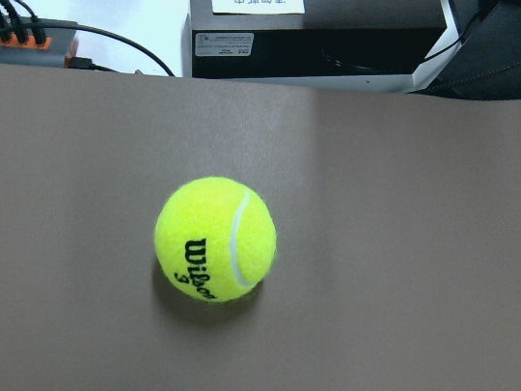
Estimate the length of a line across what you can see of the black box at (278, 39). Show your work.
Actual size ≈ 22.1 cm
Edges: (192, 39), (437, 39)
Size in pixels = 437 − 192 = 245 px
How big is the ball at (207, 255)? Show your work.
Actual size ≈ 6.6 cm
Edges: (188, 294), (243, 185)
Size in pixels = √((243 − 188)² + (294 − 185)²) = 122 px
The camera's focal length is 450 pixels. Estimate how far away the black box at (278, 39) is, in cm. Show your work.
Distance = focal length × actual size ÷ size in pixels = 450 × 22.1 ÷ 245 = 40.6 cm
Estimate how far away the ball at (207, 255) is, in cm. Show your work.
Distance = focal length × actual size ÷ size in pixels = 450 × 6.6 ÷ 122 = 24.3 cm
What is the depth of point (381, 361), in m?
0.275
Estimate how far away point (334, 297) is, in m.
0.284
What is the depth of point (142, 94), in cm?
31.1
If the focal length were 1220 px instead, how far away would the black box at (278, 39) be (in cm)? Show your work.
Distance = focal length × actual size ÷ size in pixels = 1220 × 22.1 ÷ 245 = 110.0 cm
